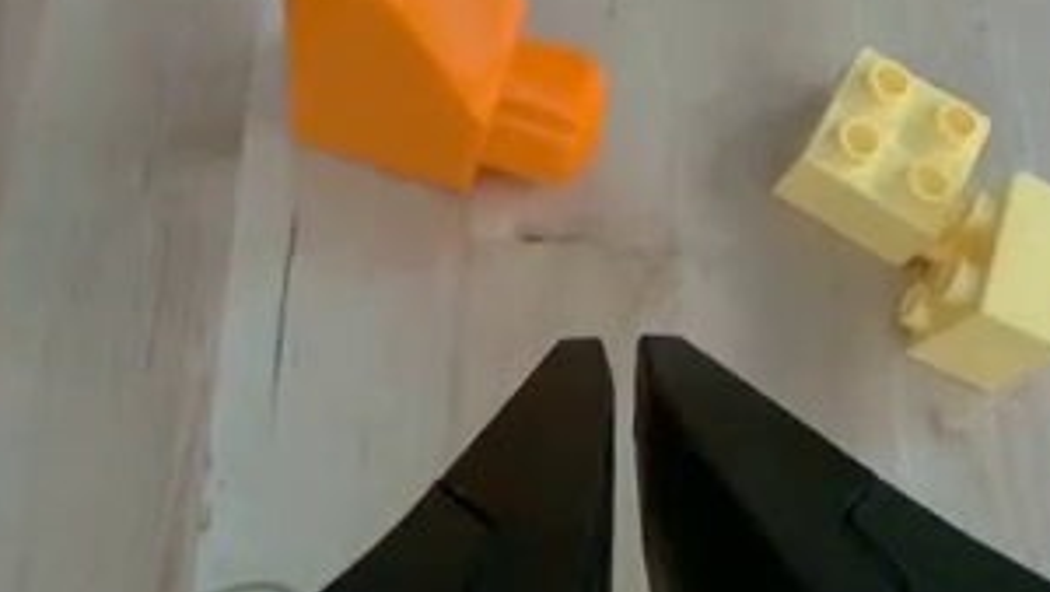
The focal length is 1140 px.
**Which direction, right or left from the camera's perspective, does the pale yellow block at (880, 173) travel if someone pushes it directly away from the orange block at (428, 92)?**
right

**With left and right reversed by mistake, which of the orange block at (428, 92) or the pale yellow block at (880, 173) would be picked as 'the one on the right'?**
the orange block

